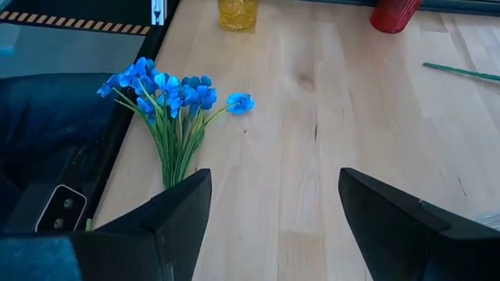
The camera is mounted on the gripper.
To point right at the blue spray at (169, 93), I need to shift 0.103 metres left and 0.001 metres up.
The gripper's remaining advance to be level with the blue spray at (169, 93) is 0.198 metres.
